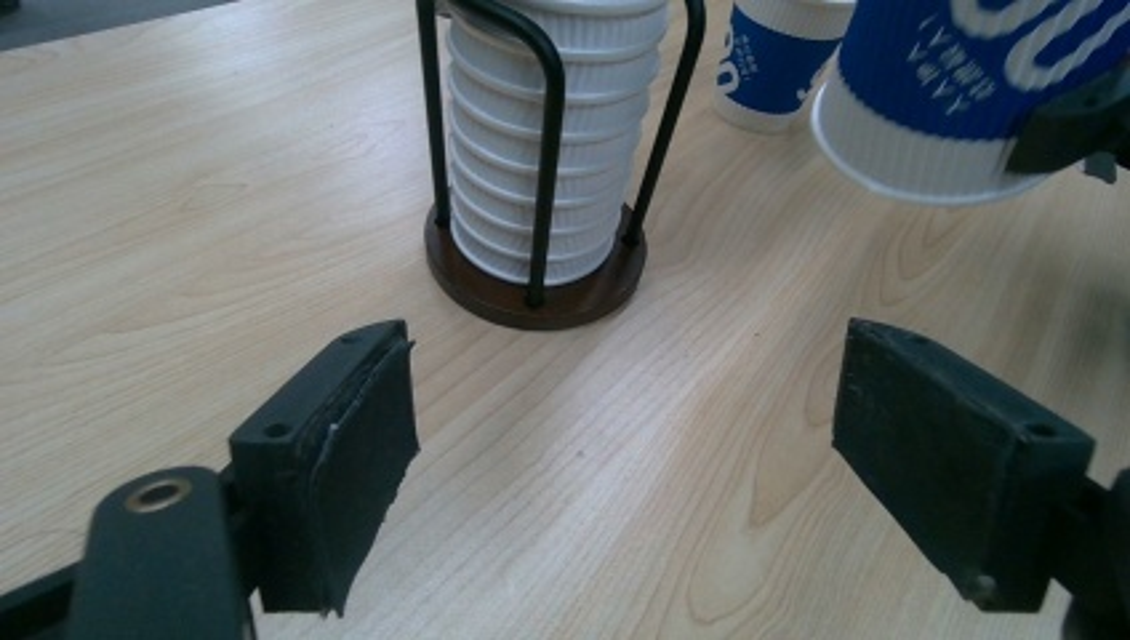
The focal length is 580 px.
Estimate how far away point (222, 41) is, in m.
0.375
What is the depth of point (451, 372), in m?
0.238
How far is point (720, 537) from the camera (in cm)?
20.8
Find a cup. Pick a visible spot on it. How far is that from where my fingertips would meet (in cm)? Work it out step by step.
Where the fingertips would meet: at (615, 358), depth ≈ 11.4 cm
Cup: at (787, 33), depth ≈ 34.1 cm
Forward = object depth − fingertip depth = 34.1 − 11.4 = 22.7 cm
Right of the fingertips ≈ 12.2 cm
Down from the fingertips ≈ -17.8 cm
Straight-line distance = √(forward² + right² + down²) = √(22.7² + 12.2² + (-17.8)²) = 31.3 cm
